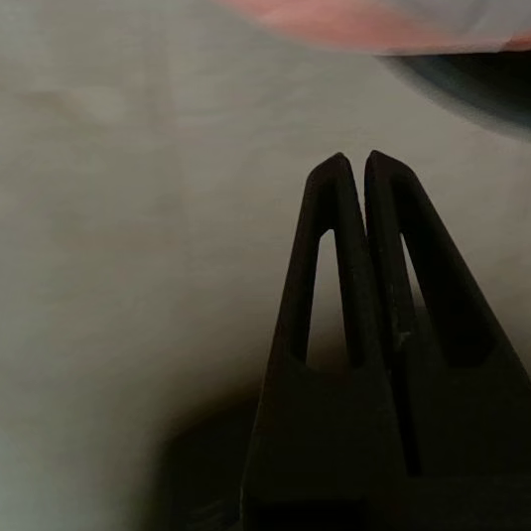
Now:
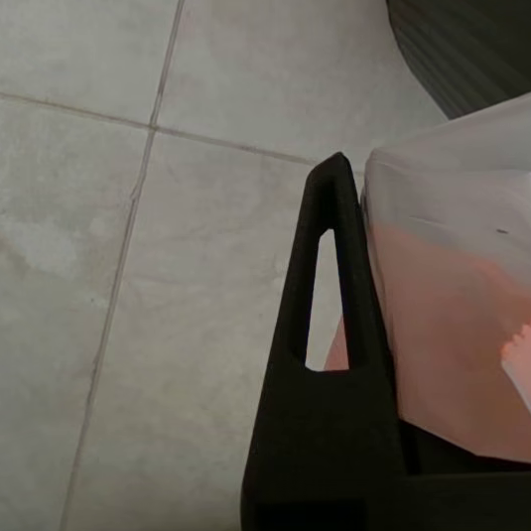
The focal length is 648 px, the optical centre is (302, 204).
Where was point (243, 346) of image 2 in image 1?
[282, 159]
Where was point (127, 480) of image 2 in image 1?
[226, 298]
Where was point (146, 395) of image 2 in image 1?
[217, 218]
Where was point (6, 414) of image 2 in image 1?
[115, 254]
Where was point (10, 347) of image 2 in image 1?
[101, 196]
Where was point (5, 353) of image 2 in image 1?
[99, 202]
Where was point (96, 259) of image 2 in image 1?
[142, 106]
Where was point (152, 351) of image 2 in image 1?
[209, 178]
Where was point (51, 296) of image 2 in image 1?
[118, 146]
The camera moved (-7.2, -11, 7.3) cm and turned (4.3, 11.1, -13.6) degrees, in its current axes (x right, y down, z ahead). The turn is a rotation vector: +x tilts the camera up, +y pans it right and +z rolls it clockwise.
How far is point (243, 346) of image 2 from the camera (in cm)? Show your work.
Match in image 1: (282, 159)
Lens distortion: small
With the camera's turn undone = (282, 159) rotated by (-4.3, -11.1, 13.6) degrees = (161, 188)
Parallax in y = 188 - 346 = -158 px
Pixels from centre = 188 - 204 = -16 px
Depth = (focal length * move down - pixels from centre * move ahead) / parallax = (648 * (-11) - (-16) * 7.3) / (-158) = (-7128 - (-116.8)) / (-158) = -7011.2 / (-158) = 44.4 cm
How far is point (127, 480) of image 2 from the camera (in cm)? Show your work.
Match in image 1: (226, 298)
Lens distortion: small
With the camera's turn undone = (226, 298) rotated by (-4.3, -11.1, 13.6) degrees = (66, 316)
Parallax in y = 316 - 480 = -164 px
Pixels from centre = 316 - 204 = 112 px
Depth = (focal length * move down - pixels from centre * move ahead) / parallax = (648 * (-11) - 112 * 7.3) / (-164) = (-7128 - 817.6) / (-164) = -7945.6 / (-164) = 48.4 cm
